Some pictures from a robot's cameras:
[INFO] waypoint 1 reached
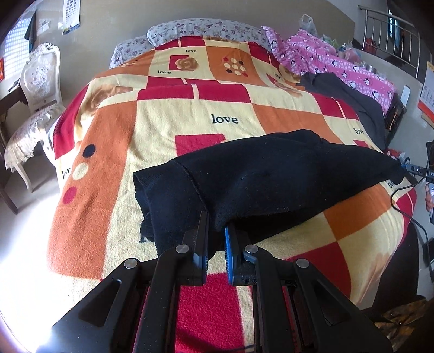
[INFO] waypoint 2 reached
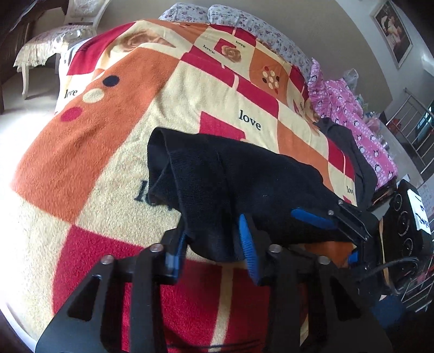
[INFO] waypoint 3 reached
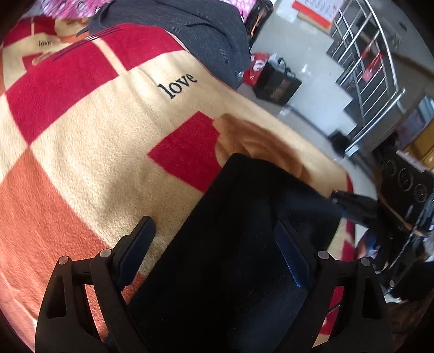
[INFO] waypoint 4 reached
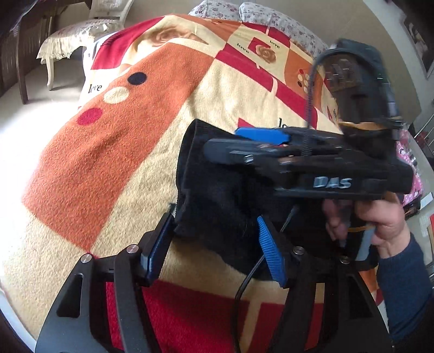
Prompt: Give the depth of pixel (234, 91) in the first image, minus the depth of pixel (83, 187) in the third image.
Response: 0.26 m.

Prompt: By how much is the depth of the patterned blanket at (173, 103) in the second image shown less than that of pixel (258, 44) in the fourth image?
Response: 0.29 m.

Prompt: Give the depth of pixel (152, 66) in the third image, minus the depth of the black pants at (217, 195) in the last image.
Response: 0.05 m.

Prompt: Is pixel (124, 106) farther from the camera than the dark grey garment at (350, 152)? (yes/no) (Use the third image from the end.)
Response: No.

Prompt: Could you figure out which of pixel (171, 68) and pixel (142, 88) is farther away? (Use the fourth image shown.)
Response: Pixel (171, 68).

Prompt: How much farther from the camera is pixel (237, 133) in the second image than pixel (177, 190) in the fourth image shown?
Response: 0.14 m.

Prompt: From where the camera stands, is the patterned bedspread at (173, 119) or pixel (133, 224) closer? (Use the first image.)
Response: Pixel (133, 224).

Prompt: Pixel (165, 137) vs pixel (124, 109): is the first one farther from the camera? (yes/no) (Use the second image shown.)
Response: No.

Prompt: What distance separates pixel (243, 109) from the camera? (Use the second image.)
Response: About 0.32 m.

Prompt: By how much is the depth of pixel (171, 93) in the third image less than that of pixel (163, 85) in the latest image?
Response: 0.03 m.

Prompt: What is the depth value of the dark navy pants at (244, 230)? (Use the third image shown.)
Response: About 0.12 m.

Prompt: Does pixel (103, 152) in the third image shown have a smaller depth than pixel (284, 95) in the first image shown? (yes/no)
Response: Yes.

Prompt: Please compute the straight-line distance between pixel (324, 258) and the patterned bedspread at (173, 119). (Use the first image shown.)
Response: About 0.33 m.

